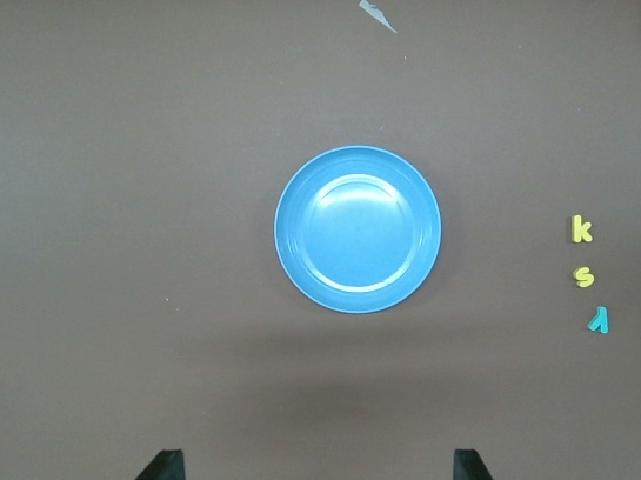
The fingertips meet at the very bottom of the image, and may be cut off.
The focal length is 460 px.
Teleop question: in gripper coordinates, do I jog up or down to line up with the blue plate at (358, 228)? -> up
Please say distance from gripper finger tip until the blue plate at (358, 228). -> 0.414 meters
